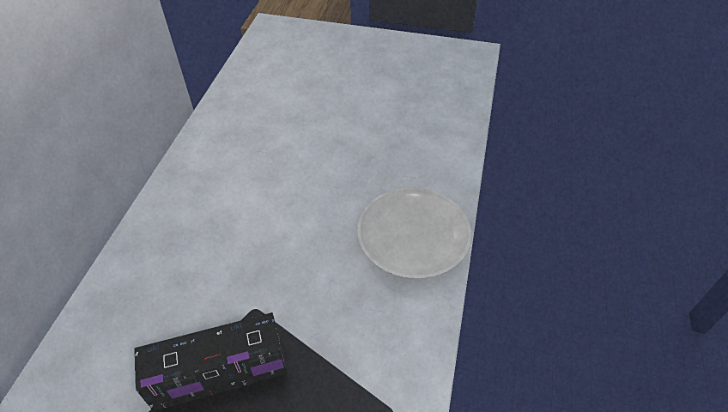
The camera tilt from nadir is 40 deg.
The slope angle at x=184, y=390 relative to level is 90 deg.
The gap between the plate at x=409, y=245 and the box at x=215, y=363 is 0.168 m.
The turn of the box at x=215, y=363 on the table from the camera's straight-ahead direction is 74 deg.
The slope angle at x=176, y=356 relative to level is 0 deg.
